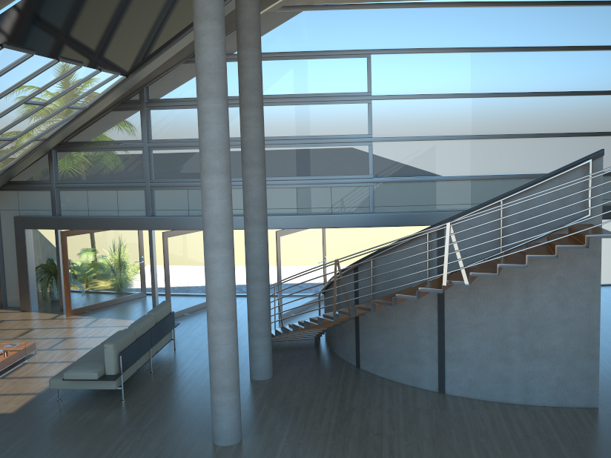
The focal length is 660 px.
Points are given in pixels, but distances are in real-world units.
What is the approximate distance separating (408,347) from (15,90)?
7.51 m

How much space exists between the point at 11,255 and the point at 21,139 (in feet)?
12.9

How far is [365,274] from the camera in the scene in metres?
10.8

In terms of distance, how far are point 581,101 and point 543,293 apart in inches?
267

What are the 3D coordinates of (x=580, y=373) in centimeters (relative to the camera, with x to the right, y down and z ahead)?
(386, 204, 916)

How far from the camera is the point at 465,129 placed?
46.2 ft

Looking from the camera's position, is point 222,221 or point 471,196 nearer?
point 222,221

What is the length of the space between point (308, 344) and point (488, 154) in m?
5.72

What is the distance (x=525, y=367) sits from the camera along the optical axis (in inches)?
367

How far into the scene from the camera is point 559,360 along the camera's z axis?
9.18 m

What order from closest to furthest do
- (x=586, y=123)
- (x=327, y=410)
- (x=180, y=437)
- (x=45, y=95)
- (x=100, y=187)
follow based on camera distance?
(x=180, y=437) → (x=327, y=410) → (x=45, y=95) → (x=586, y=123) → (x=100, y=187)

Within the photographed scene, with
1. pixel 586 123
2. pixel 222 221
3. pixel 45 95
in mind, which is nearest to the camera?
pixel 222 221

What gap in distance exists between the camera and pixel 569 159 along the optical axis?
1431 cm

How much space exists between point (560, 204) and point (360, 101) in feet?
20.0

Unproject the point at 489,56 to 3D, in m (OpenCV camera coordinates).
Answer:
(3.95, -3.71, 13.91)

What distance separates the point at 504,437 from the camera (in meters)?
8.42

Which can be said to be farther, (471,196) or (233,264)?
(471,196)

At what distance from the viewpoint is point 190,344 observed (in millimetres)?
12856

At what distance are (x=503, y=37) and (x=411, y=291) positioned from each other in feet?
24.8

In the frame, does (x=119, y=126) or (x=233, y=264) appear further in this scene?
(x=119, y=126)

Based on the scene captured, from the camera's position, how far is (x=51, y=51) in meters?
10.0

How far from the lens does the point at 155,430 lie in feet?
29.8

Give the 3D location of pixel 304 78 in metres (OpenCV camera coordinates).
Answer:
(-0.02, -3.24, 14.05)
